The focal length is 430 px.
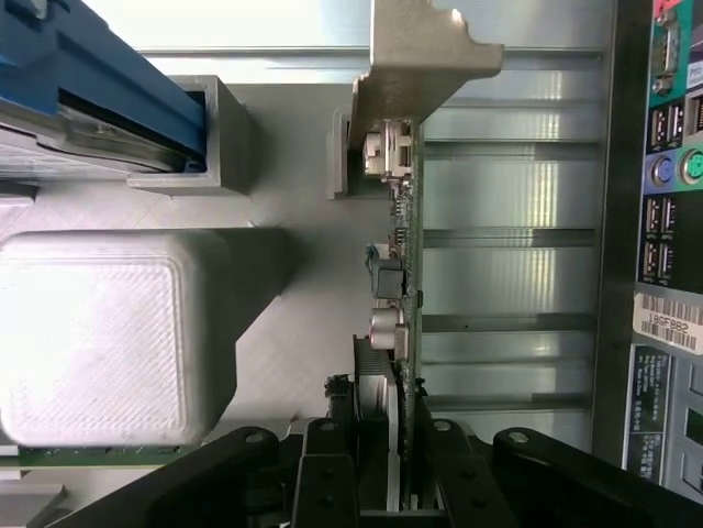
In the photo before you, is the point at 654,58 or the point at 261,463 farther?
the point at 654,58

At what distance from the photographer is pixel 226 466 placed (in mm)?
90

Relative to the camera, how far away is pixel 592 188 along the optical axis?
19.3 centimetres

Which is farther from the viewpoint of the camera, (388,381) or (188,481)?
(388,381)

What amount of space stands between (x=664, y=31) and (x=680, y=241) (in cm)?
8.2

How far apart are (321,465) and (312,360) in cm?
11.3

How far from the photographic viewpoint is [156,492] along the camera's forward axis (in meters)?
0.080

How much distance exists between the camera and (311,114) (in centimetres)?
18.7

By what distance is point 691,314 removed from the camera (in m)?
0.156

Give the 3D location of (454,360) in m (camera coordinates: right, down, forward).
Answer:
(0.049, 0.043, 0.206)

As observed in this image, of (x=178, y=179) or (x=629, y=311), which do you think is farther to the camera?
(x=629, y=311)

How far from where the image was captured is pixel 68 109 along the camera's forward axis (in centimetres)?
8.3

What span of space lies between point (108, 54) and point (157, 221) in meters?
0.110

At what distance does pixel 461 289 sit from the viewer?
0.662 ft

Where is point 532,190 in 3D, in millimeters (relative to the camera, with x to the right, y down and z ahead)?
(83, -36, 196)

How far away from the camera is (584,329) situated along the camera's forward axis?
20.2 cm

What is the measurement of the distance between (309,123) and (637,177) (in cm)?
14.1

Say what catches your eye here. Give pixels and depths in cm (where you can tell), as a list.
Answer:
- bracket [423, 56]: 7.4 cm
- case [659, 220]: 17.1 cm
- gpu [398, 253]
